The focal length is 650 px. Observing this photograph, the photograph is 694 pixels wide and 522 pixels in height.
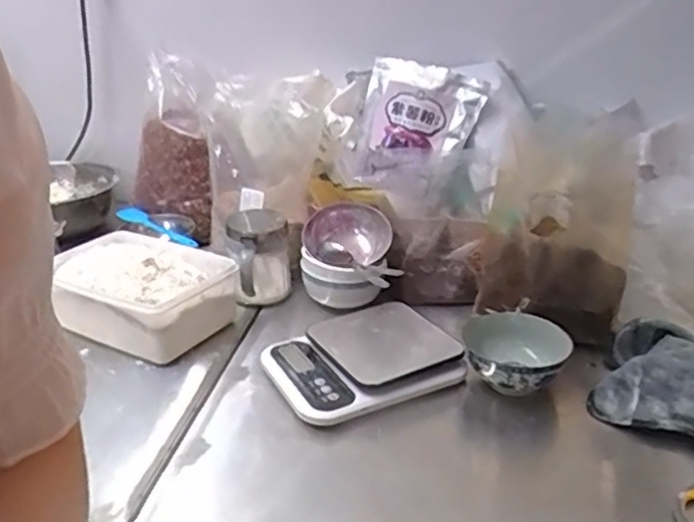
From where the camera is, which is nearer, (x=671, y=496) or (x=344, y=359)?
(x=671, y=496)

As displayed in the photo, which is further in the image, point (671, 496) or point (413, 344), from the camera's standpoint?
point (413, 344)

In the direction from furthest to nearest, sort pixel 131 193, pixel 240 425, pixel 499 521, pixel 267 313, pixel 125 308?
pixel 131 193 → pixel 267 313 → pixel 125 308 → pixel 240 425 → pixel 499 521

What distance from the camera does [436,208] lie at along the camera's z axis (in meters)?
0.92

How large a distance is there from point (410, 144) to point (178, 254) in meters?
0.35

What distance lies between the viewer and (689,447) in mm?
603

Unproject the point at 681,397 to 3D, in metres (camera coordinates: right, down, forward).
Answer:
(0.329, 0.134, 0.638)

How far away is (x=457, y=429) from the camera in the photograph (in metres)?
0.66

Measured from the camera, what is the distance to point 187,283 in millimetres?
768

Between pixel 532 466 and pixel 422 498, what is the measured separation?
4.78 inches

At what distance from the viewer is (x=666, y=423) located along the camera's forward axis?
2.041 ft

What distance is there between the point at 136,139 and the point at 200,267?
31.8cm

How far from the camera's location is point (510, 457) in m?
0.62

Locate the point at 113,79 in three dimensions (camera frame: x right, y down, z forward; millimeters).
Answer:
(-375, -291, 1041)

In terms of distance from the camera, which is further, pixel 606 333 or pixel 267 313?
pixel 267 313

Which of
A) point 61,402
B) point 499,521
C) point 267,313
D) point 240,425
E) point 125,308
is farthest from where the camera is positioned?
point 267,313

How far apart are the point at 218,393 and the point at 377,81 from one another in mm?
502

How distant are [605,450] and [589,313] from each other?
170 mm

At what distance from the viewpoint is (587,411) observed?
662 millimetres

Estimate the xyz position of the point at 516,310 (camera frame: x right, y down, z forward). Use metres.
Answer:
(0.195, 0.057, 0.745)

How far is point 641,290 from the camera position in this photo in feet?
2.47

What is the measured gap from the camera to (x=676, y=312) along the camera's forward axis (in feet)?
2.44

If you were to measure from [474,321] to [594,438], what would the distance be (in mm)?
200
